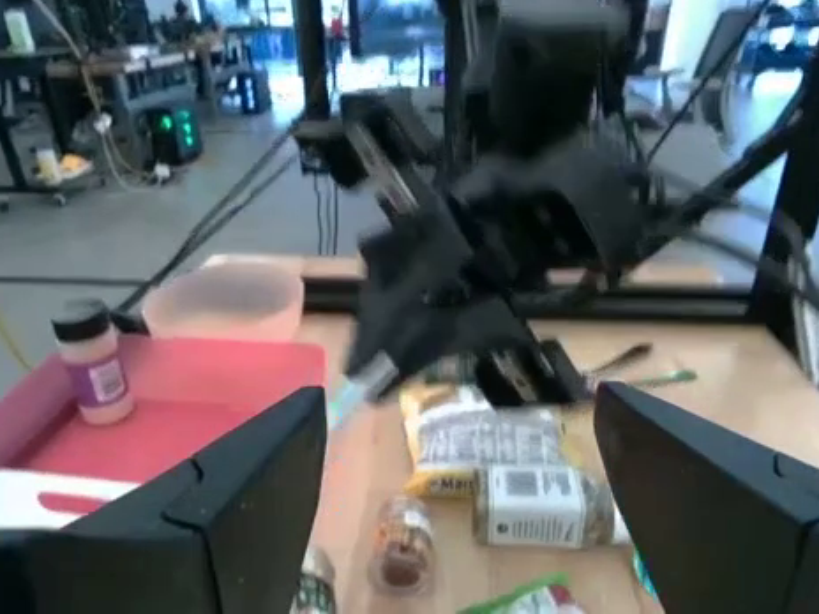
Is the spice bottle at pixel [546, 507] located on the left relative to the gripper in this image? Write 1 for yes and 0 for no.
0
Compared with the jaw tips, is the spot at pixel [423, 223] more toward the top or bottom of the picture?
Top.
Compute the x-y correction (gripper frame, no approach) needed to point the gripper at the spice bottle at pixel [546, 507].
0.085 m to the right, 0.206 m down.
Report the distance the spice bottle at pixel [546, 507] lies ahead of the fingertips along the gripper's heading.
About 0.218 m.
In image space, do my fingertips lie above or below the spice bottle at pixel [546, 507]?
Above.
